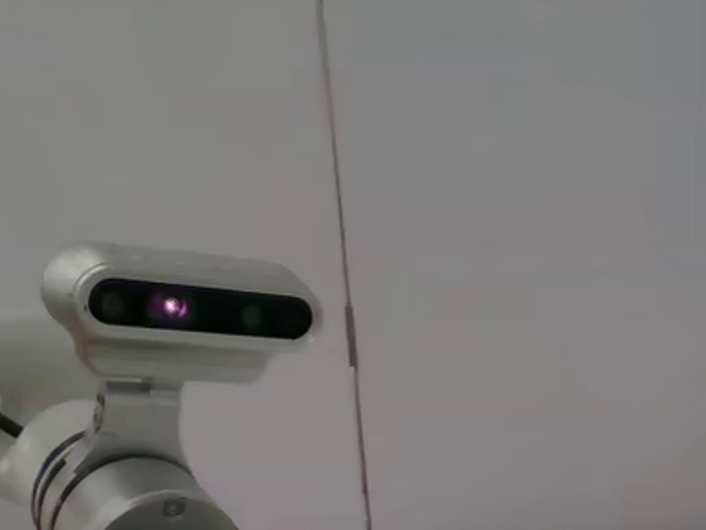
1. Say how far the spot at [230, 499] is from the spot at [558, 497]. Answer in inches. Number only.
9.7
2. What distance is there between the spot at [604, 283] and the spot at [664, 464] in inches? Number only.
6.0
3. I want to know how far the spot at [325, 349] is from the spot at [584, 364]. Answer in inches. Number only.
7.7
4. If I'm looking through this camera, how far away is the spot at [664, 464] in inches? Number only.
32.8
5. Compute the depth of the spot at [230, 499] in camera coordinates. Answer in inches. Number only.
31.3
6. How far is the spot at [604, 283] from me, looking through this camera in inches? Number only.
32.0
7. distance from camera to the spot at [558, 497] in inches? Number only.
32.5
